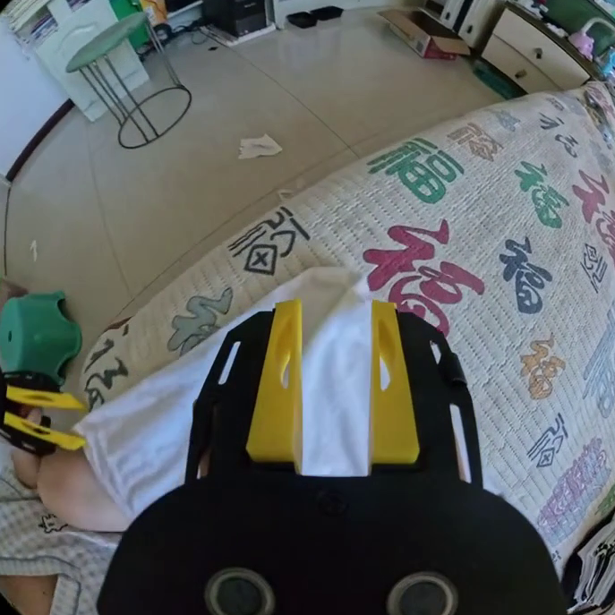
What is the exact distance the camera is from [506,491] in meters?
0.172

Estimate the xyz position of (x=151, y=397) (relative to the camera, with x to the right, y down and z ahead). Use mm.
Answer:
(-138, 77, 191)

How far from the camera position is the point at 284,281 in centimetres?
20.9

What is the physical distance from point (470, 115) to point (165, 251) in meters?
0.796

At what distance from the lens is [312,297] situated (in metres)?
0.207

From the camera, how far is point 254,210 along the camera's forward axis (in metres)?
0.680

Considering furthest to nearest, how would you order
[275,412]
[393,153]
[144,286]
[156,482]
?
[144,286] > [393,153] > [156,482] > [275,412]

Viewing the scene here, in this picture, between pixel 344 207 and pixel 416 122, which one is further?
pixel 416 122

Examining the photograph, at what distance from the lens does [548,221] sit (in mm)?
210

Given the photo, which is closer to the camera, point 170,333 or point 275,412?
point 275,412

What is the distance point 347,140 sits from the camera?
693 millimetres

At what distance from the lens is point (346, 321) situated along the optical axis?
204mm

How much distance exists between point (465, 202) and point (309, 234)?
0.169 metres

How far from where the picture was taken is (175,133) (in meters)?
0.760

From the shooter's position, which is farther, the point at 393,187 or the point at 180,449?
the point at 393,187

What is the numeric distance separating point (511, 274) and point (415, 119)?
826 millimetres

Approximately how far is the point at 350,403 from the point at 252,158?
0.779 metres

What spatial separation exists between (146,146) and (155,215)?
367 mm

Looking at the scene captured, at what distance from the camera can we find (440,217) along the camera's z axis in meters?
0.214

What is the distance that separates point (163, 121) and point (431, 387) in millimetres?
1234

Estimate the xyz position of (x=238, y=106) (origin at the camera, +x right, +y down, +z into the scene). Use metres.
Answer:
(-0.280, -0.750, 0.758)

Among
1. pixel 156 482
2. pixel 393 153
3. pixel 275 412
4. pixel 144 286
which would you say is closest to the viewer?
pixel 275 412

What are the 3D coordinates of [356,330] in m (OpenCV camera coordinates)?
(0.040, 0.019, 0.204)
